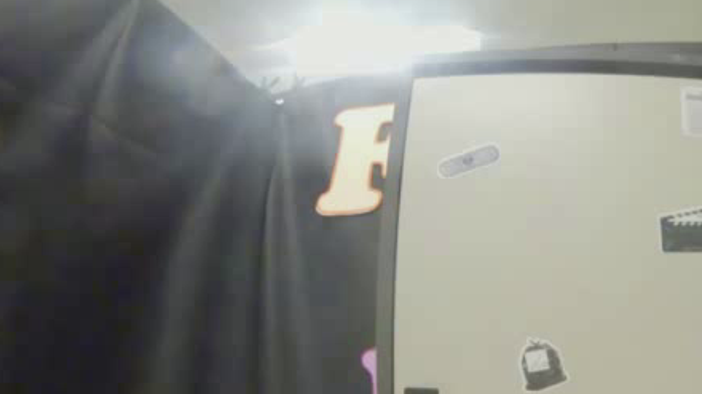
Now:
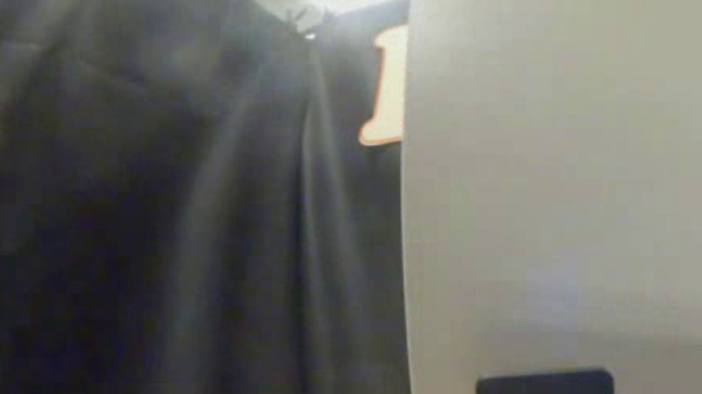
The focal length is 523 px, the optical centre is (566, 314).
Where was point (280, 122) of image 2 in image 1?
[250, 182]
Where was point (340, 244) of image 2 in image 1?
[293, 296]
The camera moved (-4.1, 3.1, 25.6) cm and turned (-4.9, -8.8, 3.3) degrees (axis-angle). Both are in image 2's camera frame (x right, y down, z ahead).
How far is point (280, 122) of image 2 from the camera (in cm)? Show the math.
Same point in image 1: (250, 182)
Lens distortion: too large to triangulate
Estimated depth ≈ 79.8 cm
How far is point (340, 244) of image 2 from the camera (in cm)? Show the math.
Same point in image 1: (293, 296)
Lens distortion: too large to triangulate
Estimated depth ≈ 83.3 cm
